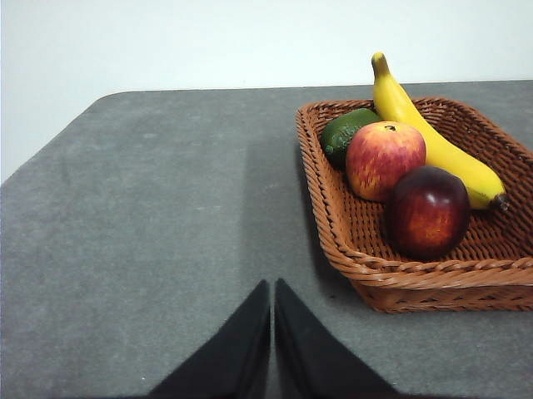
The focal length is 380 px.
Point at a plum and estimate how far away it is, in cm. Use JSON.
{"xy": [426, 212], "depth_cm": 26.2}
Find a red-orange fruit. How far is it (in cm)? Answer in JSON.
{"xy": [385, 159], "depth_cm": 32.0}
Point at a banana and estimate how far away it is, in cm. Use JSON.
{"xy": [433, 141], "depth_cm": 36.8}
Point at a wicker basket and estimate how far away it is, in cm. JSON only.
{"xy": [333, 225], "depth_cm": 24.3}
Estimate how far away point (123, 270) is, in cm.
29.8
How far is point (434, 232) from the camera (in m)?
0.264
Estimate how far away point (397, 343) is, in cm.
24.0
